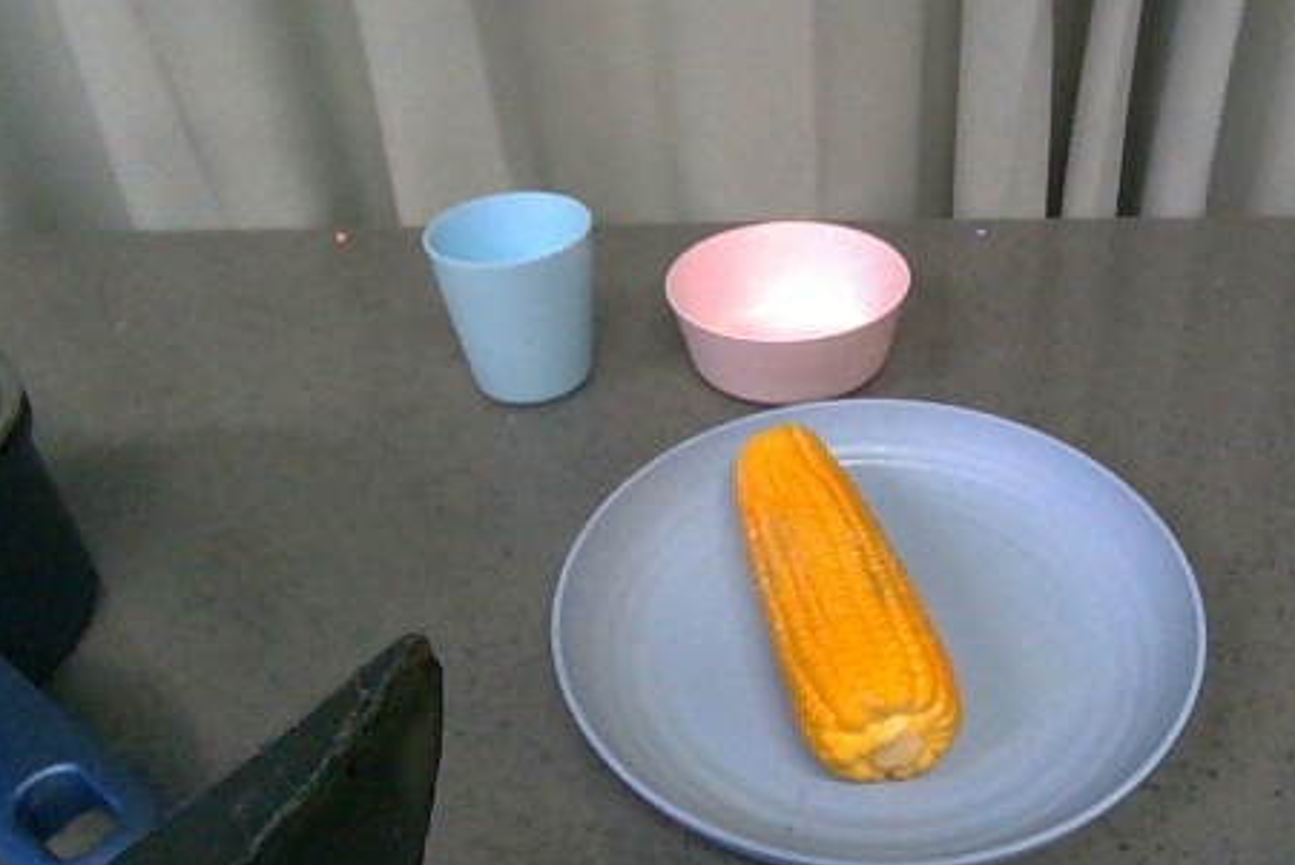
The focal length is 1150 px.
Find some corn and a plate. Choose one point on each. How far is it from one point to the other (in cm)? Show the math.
Corn: pixel (862, 662), depth ≈ 35.0 cm
Plate: pixel (1055, 579), depth ≈ 43.7 cm
Gap across the image ≈ 7.8 cm
Depth gap = 43.7 − 35.0 = 8.7 cm
Distance = √(gap across the image² + depth gap²) = √(7.8² + 8.7²) = 11.7 cm
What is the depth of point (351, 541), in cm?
47.5
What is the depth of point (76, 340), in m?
0.62
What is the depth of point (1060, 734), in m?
0.38
